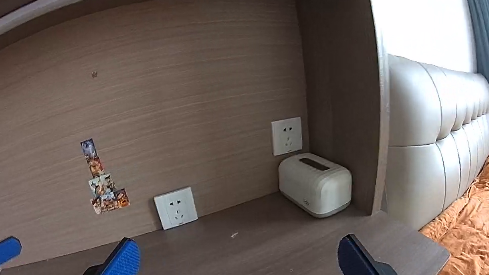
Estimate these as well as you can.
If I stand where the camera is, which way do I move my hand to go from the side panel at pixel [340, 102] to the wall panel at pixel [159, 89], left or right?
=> left
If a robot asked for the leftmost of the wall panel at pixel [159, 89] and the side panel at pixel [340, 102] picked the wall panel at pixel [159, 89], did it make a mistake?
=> no
